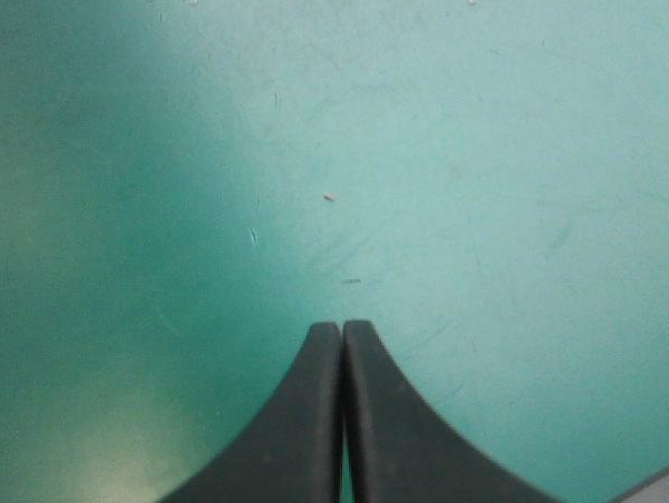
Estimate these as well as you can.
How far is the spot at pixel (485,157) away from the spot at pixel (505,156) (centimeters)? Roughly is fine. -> 1 cm.
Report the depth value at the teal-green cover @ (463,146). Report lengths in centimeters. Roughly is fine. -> 26 cm.
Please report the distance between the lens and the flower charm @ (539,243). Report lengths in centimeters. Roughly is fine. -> Flower charm not found.
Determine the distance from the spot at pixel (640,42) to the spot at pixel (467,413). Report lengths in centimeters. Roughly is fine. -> 20 cm.
